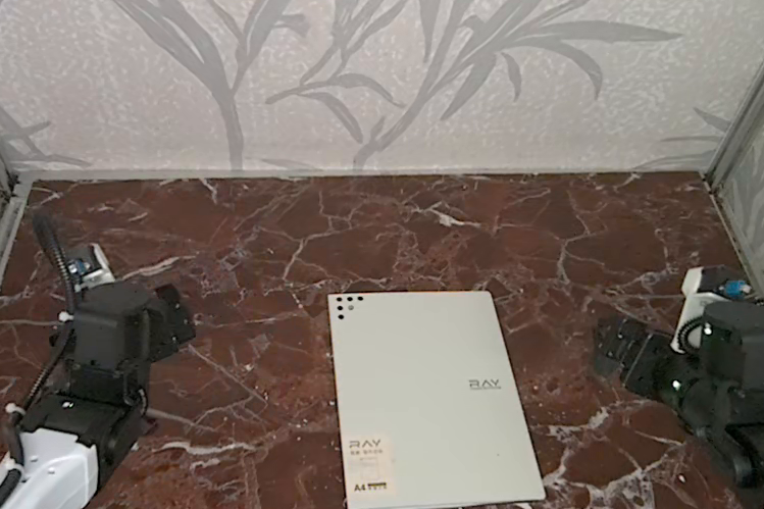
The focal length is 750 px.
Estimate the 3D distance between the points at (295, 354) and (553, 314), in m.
0.371
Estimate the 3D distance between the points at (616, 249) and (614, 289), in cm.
8.0
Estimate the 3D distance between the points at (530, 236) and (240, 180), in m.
0.475
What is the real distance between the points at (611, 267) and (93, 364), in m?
0.786
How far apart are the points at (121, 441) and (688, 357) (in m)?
0.529
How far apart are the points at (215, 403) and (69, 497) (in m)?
0.408
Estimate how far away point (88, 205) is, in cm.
120.7
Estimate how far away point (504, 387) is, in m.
0.990
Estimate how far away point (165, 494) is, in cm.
90.2
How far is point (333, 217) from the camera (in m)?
1.186
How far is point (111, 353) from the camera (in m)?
0.643
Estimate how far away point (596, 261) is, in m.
1.134
